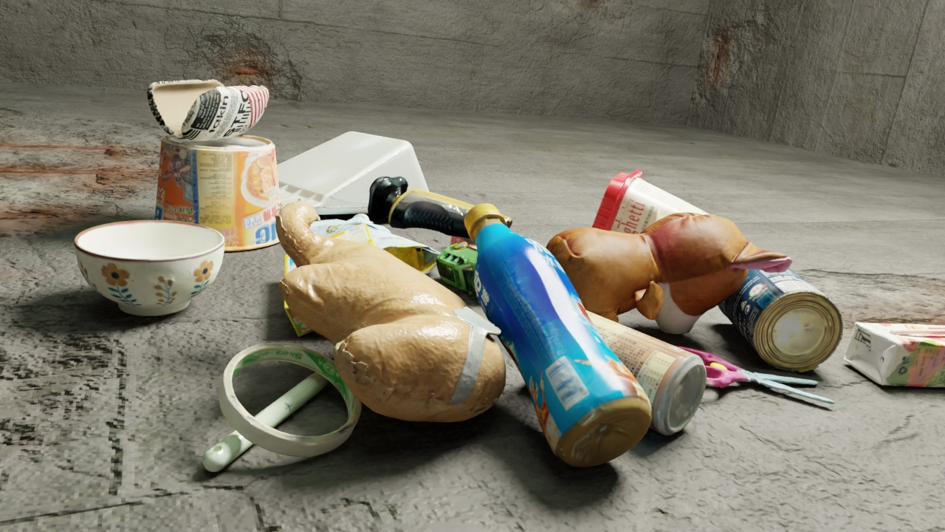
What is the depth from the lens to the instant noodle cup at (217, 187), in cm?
78.1
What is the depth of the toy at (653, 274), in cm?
61.3
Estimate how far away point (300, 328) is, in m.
0.591
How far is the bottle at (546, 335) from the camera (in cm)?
46.9
